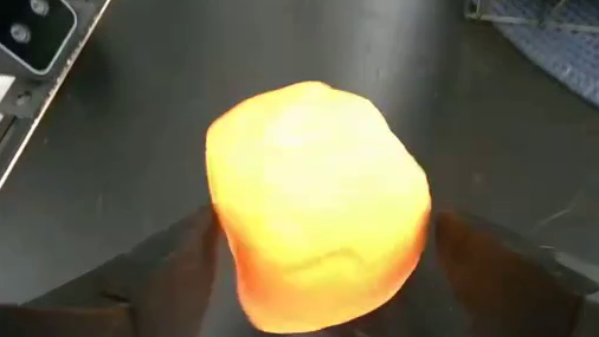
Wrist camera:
How far from the camera would you say the spot at pixel (574, 83) is?
A: 35.7 cm
B: 16.9 cm

B

How far is the spot at pixel (105, 279) from me, looking through this camera?
A: 6.5 cm
B: 11.5 cm

A

I need to know which of the spot at pixel (387, 34) and the spot at pixel (578, 159) is farther from the camera.
A: the spot at pixel (387, 34)
B: the spot at pixel (578, 159)

A

Estimate depth: the spot at pixel (188, 183).
A: 31.3 cm
B: 17.6 cm

B

Tell me the distance from the viewpoint to the spot at pixel (469, 117).
A: 61.7 cm
B: 40.3 cm
C: 26.3 cm
D: 17.2 cm

D

I need to know: is the spot at pixel (416, 322) over 6.6 cm from the camera?
A: Yes
B: No

A

Checking: how far is the spot at pixel (416, 322) from the spot at pixel (188, 183)?
A: 20.5 cm
B: 37.6 cm
C: 11.1 cm

C

